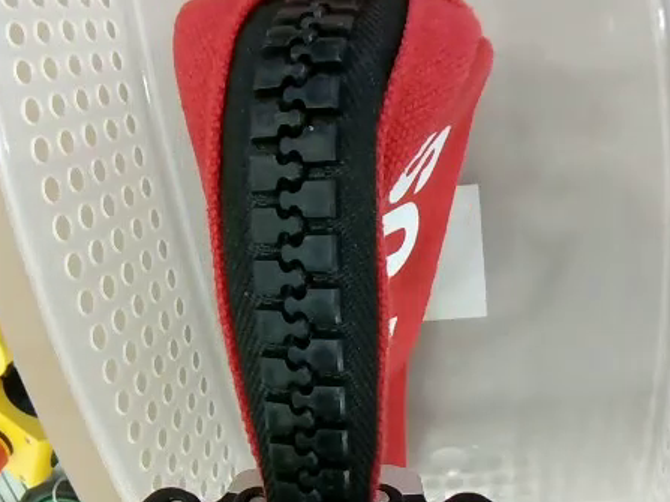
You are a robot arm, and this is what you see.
- Report the depth value at the spot at column 664, row 45. Answer in inches. A rough figure will do. Answer in a sentence.
- In camera coordinates, the spot at column 664, row 45 has a depth of 6 inches.
- Report the depth value at the spot at column 454, row 27. Answer in inches. A rough figure will do. Answer in a sentence.
- In camera coordinates, the spot at column 454, row 27 has a depth of 3 inches.
- Report the depth value at the spot at column 646, row 445. Answer in inches. A rough figure will do. Answer in a sentence.
- In camera coordinates, the spot at column 646, row 445 has a depth of 8 inches.
- Report the depth value at the spot at column 209, row 126. Answer in inches. A rough figure will do. Answer in a sentence.
- In camera coordinates, the spot at column 209, row 126 has a depth of 3 inches.
- Report the depth value at the spot at column 2, row 406. Answer in inches. A rough figure will do. Answer in a sentence.
- In camera coordinates, the spot at column 2, row 406 has a depth of 15 inches.
- Report the depth value at the spot at column 14, row 62. Answer in inches. A rough figure will do. Answer in a sentence.
- In camera coordinates, the spot at column 14, row 62 has a depth of 5 inches.
- Camera distance of the spot at column 239, row 14? Answer in inches. A rough figure will do. Answer in a sentence.
- Looking through the camera, the spot at column 239, row 14 is about 3 inches away.
- Kindly provide the distance between the spot at column 209, row 126 and the spot at column 664, row 45. Answer in inches. A rough figure will do. Answer in a sentence.
- Measured in 3D, the distance from the spot at column 209, row 126 to the spot at column 664, row 45 is 6 inches.
